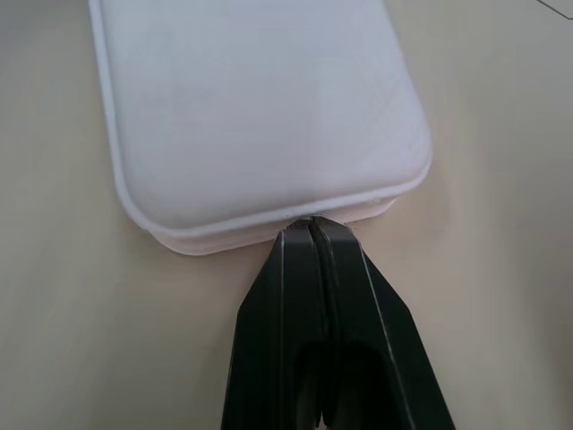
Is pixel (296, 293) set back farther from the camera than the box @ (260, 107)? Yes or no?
No

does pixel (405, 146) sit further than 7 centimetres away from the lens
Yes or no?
Yes

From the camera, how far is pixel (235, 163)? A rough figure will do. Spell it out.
Nine centimetres

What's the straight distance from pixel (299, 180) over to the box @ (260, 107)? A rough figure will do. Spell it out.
Two centimetres

